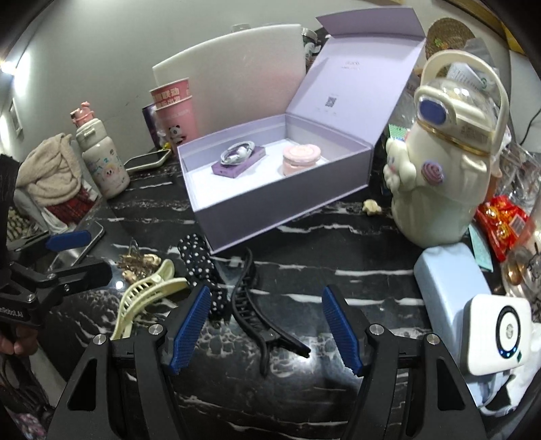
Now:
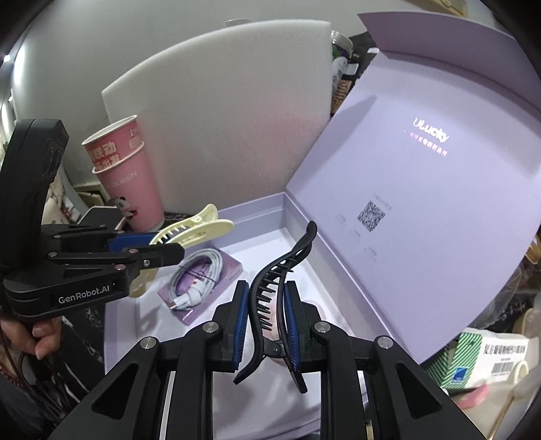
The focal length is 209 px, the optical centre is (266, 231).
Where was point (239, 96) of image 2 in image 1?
[256, 64]
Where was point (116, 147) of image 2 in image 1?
[179, 91]
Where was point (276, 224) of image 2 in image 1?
[282, 135]
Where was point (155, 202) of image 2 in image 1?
[197, 134]
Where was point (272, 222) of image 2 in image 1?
[279, 134]
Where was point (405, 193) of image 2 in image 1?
[344, 88]
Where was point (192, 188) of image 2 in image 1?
[224, 122]
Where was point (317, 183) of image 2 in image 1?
[303, 101]
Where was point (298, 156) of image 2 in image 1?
[291, 94]
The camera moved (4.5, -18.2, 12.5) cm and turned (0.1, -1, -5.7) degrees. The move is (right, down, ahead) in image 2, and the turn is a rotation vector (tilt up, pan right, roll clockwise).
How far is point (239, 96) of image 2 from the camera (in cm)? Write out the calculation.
In image 1: (256, 64)
Lens distortion: too large to triangulate
Depth ≈ 18.4 cm
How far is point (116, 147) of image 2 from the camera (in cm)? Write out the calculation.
In image 1: (179, 91)
Lens distortion: too large to triangulate
Depth ≈ 18.9 cm
